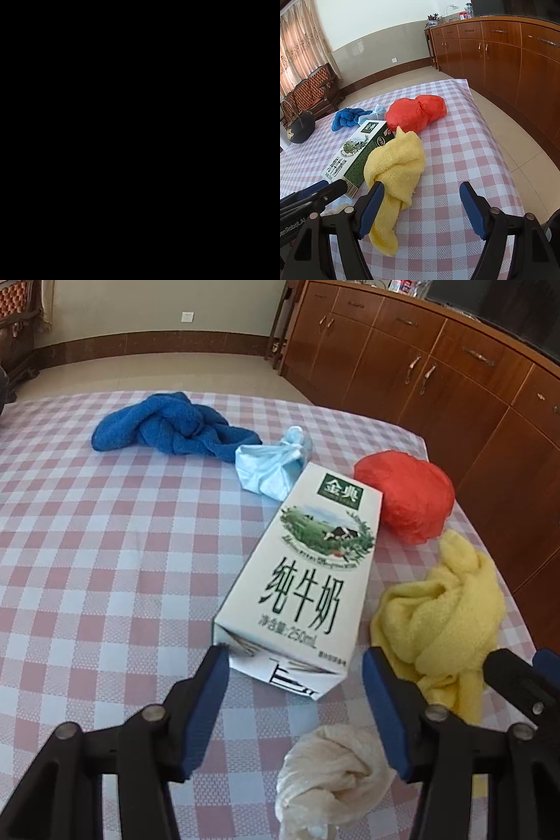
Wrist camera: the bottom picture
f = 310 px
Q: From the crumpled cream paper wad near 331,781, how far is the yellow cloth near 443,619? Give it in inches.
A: 3.2 inches.
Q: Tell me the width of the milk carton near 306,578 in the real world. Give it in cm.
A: 5.3 centimetres.
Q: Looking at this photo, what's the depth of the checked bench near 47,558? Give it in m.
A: 0.141 metres.
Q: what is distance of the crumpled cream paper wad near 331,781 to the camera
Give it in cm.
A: 8.7 centimetres.
